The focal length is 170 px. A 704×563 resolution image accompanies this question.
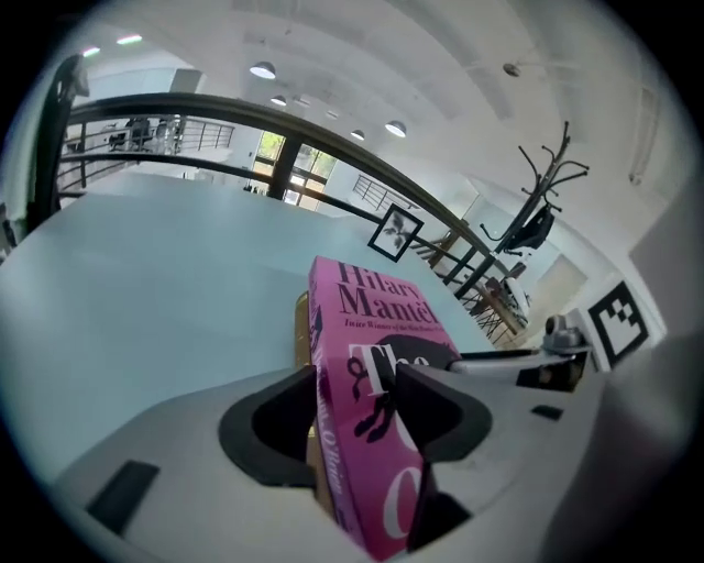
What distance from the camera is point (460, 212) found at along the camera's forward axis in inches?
152.18

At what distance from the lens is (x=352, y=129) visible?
450.2 centimetres

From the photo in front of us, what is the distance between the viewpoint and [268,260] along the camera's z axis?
0.845ft

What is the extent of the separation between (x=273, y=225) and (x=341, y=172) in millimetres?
7144

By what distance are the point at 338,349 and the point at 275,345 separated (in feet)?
0.32

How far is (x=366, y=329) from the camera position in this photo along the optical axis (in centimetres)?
12.7

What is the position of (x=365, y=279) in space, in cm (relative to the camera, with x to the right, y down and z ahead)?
(1.3, -0.3, 19.4)

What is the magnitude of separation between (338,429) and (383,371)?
0.05 meters

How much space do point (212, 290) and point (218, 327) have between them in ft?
0.17

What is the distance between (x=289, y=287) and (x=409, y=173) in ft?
17.14

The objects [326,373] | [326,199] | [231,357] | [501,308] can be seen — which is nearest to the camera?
[326,373]

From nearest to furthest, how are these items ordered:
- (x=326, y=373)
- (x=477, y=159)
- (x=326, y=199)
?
(x=326, y=373) < (x=326, y=199) < (x=477, y=159)

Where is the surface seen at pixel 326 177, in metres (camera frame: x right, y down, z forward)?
(-1.204, -4.433, 6.253)

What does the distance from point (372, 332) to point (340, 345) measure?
34 mm

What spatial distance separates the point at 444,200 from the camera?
11.624 ft

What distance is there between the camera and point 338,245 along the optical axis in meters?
0.42

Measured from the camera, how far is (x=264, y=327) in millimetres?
172

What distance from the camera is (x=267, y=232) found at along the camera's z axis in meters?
0.32

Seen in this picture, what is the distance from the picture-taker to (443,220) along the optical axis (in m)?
0.86

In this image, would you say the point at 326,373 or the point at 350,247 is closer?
the point at 326,373

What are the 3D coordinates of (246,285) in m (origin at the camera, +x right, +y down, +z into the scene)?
(-0.145, 0.004, 0.200)

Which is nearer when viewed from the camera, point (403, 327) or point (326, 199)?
point (403, 327)

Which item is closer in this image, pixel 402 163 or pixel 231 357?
pixel 231 357
